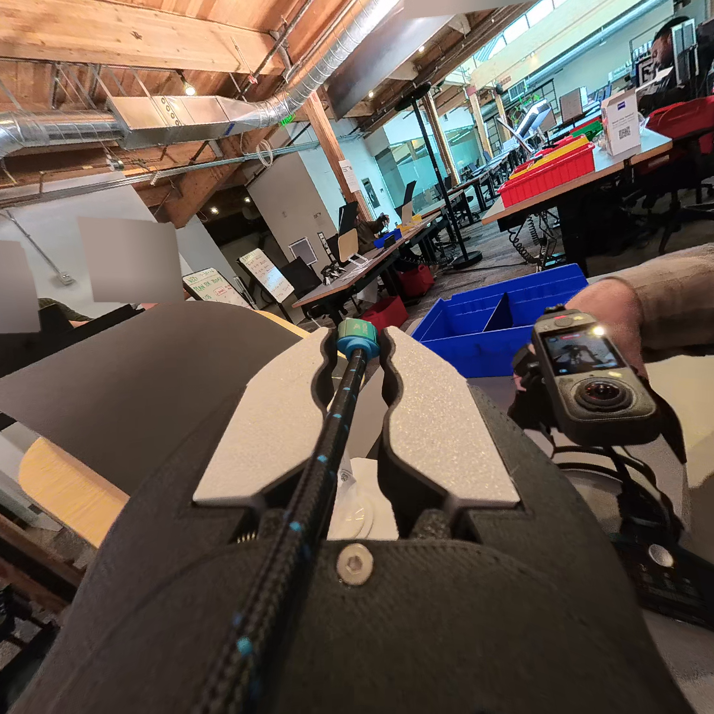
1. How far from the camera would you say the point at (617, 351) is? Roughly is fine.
approximately 186 millimeters
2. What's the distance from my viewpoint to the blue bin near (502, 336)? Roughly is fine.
approximately 485 millimeters
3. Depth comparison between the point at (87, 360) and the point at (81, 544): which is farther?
the point at (81, 544)
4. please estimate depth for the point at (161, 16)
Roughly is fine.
approximately 2698 millimeters
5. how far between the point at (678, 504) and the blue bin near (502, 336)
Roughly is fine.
approximately 296 millimeters
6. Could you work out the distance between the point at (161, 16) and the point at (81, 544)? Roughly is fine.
approximately 4577 millimeters
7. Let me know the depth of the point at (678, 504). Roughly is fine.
approximately 228 millimeters
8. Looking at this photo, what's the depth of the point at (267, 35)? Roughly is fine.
approximately 3597 millimeters
